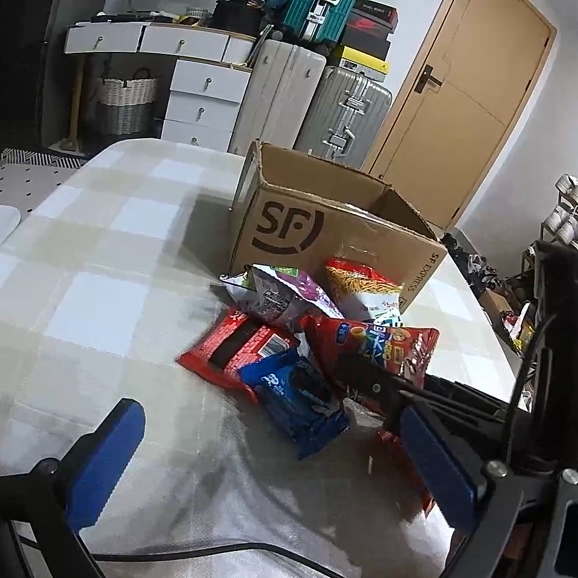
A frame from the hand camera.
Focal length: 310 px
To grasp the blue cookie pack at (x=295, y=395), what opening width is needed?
4.7 cm
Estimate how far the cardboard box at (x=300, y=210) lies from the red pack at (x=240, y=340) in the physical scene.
12.2 cm
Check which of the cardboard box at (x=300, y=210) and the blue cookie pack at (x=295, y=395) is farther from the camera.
The cardboard box
